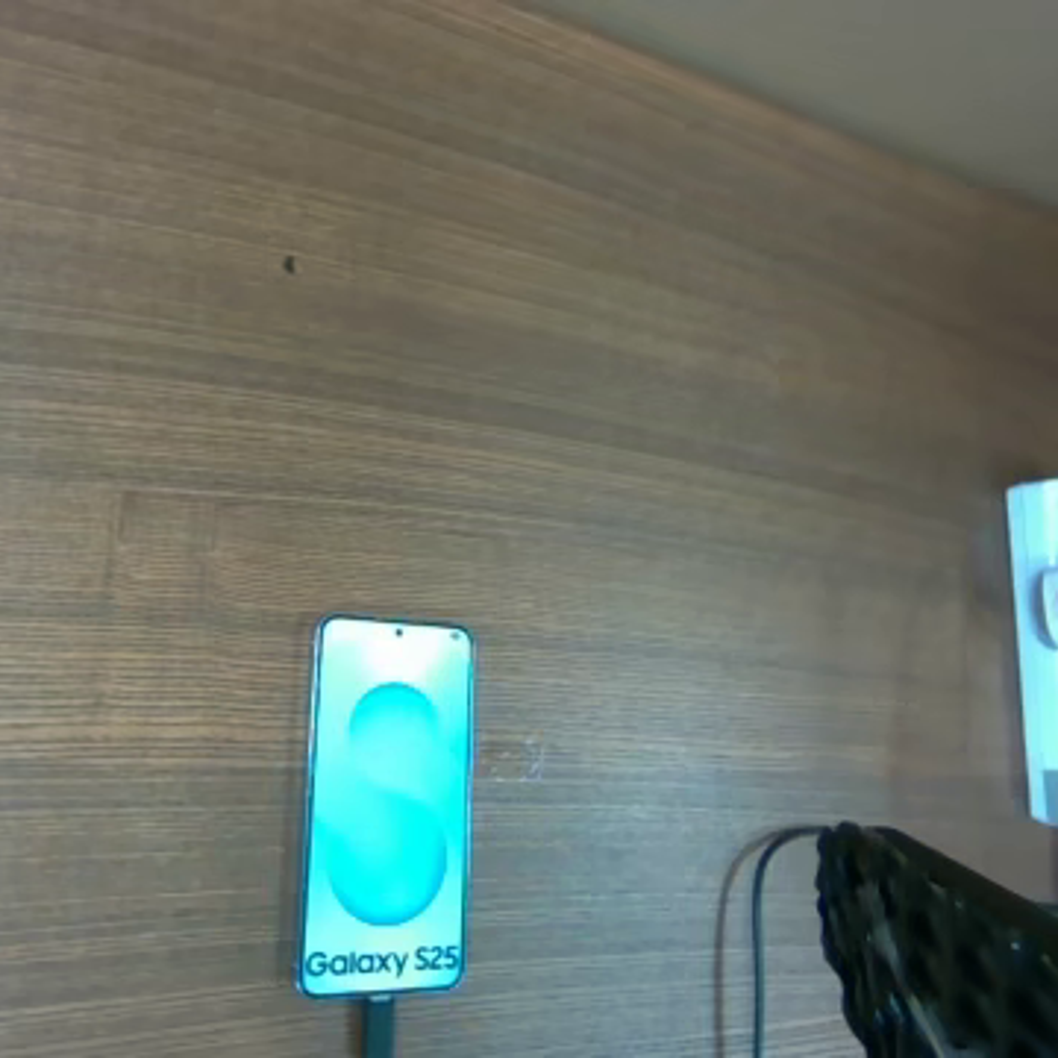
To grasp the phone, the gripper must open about 0.07m.
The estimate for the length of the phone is 0.14m.
